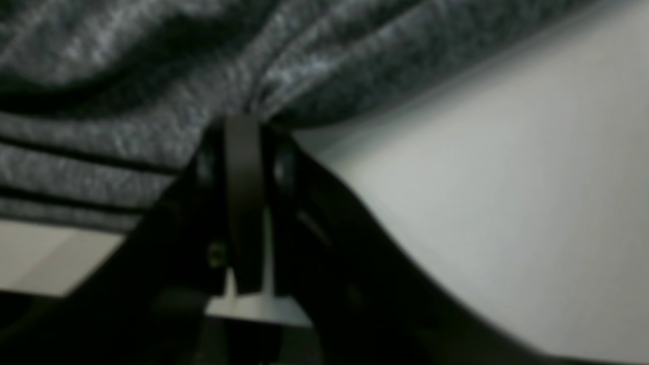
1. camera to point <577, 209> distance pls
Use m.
roughly 0.123 m
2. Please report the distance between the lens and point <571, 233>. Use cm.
roughly 12.3 cm
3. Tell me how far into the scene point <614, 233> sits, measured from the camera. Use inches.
roughly 4.9 in
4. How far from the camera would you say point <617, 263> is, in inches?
roughly 4.9 in
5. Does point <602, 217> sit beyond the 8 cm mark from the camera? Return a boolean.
true
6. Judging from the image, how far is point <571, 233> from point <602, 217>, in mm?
roughly 8 mm
